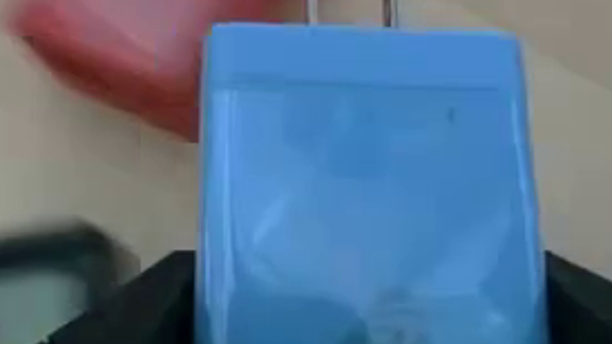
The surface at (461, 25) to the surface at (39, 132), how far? about 9.9 cm
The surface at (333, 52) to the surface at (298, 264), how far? about 2.8 cm
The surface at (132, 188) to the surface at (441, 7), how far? about 8.0 cm
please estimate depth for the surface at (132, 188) about 15.5 cm
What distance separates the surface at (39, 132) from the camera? about 16.3 cm
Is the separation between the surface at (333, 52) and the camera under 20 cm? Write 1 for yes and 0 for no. 1
